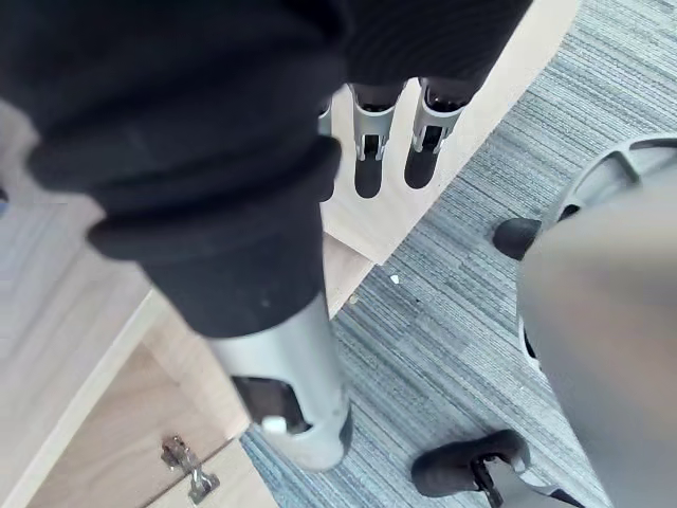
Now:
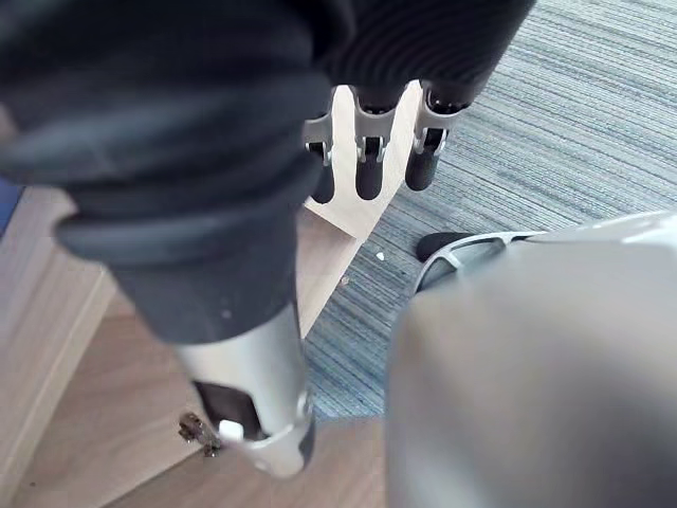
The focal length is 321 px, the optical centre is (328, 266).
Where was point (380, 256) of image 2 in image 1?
[394, 279]
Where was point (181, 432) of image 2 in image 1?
[163, 456]
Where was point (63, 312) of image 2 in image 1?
[57, 377]
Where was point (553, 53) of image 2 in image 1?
[605, 90]
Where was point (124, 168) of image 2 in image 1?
on the gripper
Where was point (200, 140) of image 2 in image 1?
on the gripper
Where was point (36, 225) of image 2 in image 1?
[25, 253]
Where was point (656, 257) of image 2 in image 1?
out of view
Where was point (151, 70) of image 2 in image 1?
on the gripper
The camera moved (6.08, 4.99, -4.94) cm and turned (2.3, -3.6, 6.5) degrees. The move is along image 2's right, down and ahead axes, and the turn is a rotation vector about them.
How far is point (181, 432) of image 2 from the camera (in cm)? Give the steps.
In image 1: (163, 456)
Lens distortion: small
Without the rotation = (163, 456) rotated by (-2.3, 3.6, -6.5) degrees = (207, 485)
Parallax in y = 485 - 432 = 53 px
Pixels from centre = 485 - 266 = 219 px
Depth = (focal length * move down - pixels from centre * move ahead) / parallax = (321 * 4.99 - 219 * (-4.94)) / 53 = (1601.79 - (-1081.86)) / 53 = 2683.65 / 53 = 50.6 cm
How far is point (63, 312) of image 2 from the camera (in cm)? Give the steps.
In image 1: (57, 377)
Lens distortion: small
Without the rotation = (57, 377) rotated by (-2.3, 3.6, -6.5) degrees = (100, 414)
Parallax in y = 414 - 312 = 102 px
Pixels from centre = 414 - 266 = 148 px
Depth = (focal length * move down - pixels from centre * move ahead) / parallax = (321 * 4.99 - 148 * (-4.94)) / 102 = (1601.79 - (-731.12)) / 102 = 2332.91 / 102 = 22.9 cm
